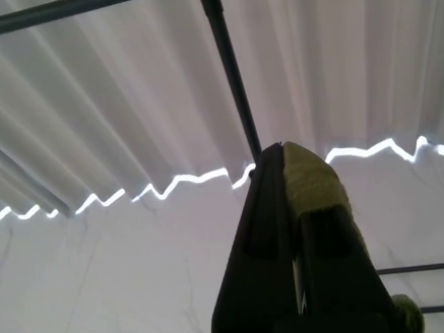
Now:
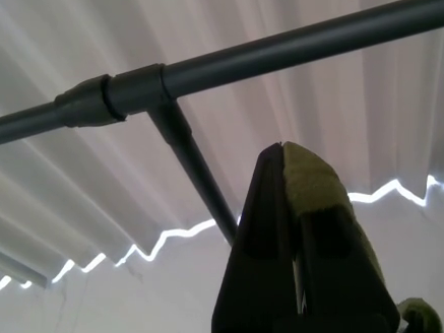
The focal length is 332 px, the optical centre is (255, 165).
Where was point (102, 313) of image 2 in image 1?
[118, 239]
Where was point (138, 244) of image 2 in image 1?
[154, 183]
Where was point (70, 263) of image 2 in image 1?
[93, 196]
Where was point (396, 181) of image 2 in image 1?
[391, 140]
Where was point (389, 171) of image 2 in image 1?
[385, 130]
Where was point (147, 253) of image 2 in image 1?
[161, 192]
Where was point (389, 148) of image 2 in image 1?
[386, 107]
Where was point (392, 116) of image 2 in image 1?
[390, 75]
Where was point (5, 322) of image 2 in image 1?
[34, 243]
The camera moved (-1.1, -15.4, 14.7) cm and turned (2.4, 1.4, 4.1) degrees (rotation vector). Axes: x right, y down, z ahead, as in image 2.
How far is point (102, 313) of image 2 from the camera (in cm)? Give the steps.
Match in image 1: (118, 239)
Lens distortion: small
Without the rotation = (118, 239) rotated by (-2.4, -1.4, -4.1) degrees = (113, 265)
Shift in y = 265 - 313 = -48 px
Pixels from centre = 265 - 165 = 100 px
Depth = (focal length · move down - pixels from centre · move ahead) / shift = (332 · (-15.4) - 100 · 14.7) / (-48) = (-5112.8 - 1470) / (-48) = -6582.8 / (-48) = 137.1 cm
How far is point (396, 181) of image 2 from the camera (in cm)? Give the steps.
Match in image 1: (391, 140)
Lens distortion: small
Without the rotation = (391, 140) rotated by (-2.4, -1.4, -4.1) degrees = (380, 145)
Shift in y = 145 - 181 = -36 px
Pixels from centre = 145 - 165 = -20 px
Depth = (focal length · move down - pixels from centre · move ahead) / shift = (332 · (-15.4) - (-20) · 14.7) / (-36) = (-5112.8 - (-294)) / (-36) = -4818.8 / (-36) = 133.9 cm
